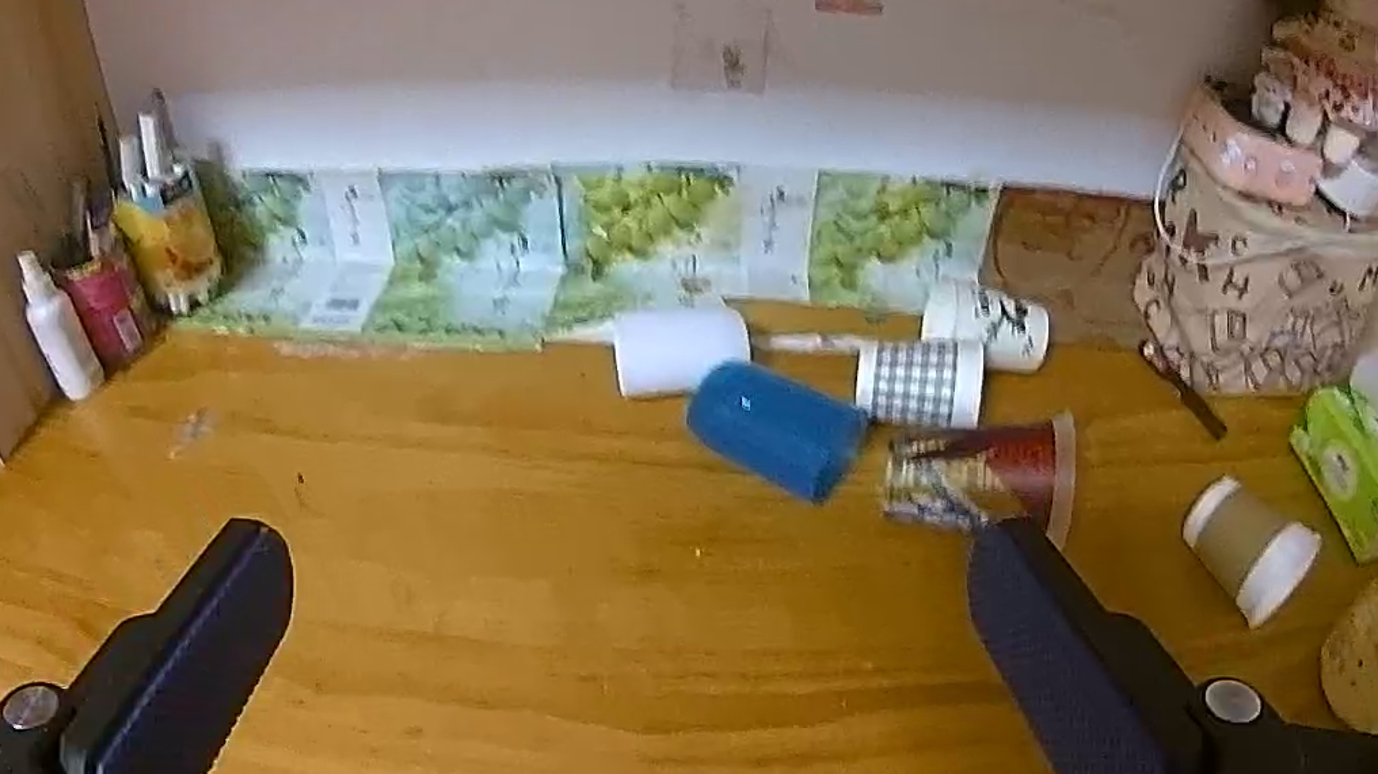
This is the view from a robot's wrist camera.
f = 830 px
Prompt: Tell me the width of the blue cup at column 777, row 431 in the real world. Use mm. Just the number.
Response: 65

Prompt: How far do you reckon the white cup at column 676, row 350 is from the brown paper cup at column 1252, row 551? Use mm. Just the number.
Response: 412

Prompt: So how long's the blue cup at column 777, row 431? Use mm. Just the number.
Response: 111

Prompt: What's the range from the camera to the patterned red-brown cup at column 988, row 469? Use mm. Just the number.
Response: 439

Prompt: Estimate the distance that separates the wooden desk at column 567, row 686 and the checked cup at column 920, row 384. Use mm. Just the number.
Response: 293

